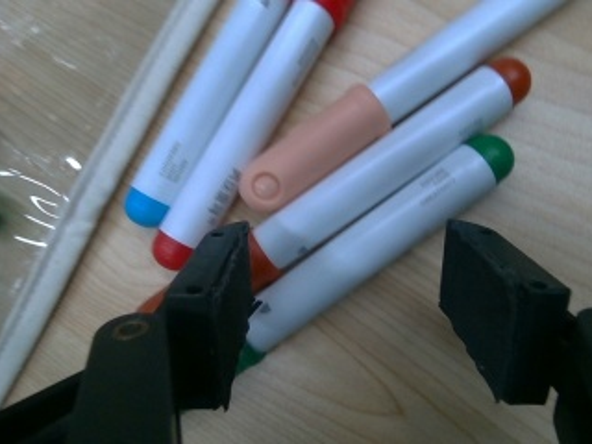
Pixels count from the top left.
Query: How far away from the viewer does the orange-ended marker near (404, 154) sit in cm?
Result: 11.0 cm
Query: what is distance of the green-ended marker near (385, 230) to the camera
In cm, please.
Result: 10.9 cm
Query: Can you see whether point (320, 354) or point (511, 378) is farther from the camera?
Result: point (320, 354)
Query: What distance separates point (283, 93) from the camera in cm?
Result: 12.2 cm
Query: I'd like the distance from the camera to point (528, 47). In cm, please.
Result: 12.1 cm
